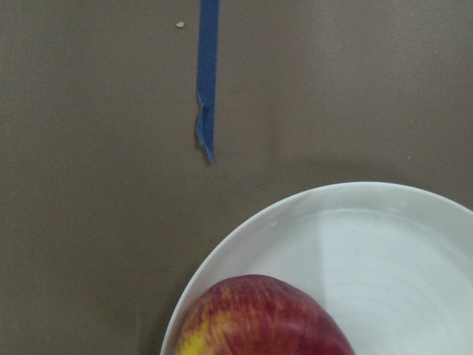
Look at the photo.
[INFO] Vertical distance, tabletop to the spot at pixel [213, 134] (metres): 0.00
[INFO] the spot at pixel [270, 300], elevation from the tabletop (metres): 0.05
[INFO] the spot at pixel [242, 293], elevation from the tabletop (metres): 0.04
